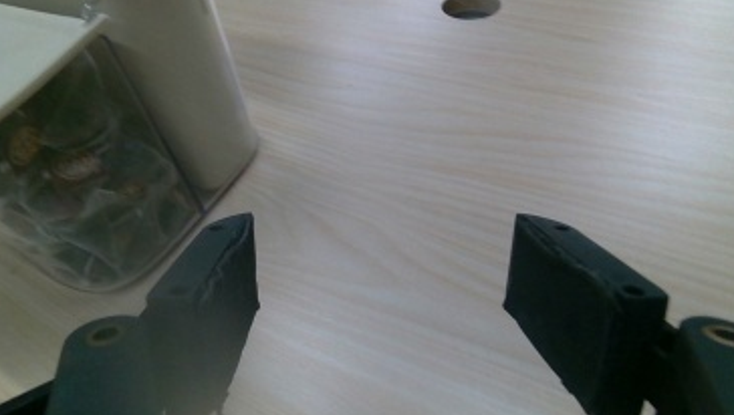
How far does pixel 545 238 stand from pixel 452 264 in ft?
0.44

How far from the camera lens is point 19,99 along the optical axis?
0.14m

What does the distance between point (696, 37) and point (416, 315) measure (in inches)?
11.73

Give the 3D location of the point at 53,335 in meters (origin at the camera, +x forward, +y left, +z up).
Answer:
(0.214, 0.162, -0.066)

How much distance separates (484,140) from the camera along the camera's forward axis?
279 millimetres

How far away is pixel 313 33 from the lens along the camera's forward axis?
0.39 m

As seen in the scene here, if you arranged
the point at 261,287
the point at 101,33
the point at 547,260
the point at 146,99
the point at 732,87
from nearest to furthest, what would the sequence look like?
the point at 547,260, the point at 101,33, the point at 146,99, the point at 261,287, the point at 732,87

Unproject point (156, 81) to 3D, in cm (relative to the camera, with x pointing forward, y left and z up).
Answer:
(19.7, 9.7, 5.8)

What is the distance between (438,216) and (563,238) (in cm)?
15.5

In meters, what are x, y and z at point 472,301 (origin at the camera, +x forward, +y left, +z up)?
(0.209, -0.050, -0.045)

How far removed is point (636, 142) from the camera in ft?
0.87

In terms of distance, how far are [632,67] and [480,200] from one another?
16.4 cm

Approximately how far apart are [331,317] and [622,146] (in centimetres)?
19.7

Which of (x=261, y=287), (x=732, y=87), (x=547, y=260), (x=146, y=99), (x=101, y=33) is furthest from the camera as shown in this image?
(x=732, y=87)

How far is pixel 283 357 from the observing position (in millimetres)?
198

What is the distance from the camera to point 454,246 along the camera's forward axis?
0.23 metres

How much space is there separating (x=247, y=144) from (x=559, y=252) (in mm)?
224

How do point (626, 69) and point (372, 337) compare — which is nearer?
point (372, 337)

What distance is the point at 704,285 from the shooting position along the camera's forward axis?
20.5 centimetres

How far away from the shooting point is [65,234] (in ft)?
0.64

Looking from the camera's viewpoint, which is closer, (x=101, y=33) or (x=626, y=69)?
(x=101, y=33)

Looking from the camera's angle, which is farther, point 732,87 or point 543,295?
point 732,87

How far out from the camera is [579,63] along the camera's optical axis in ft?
1.05
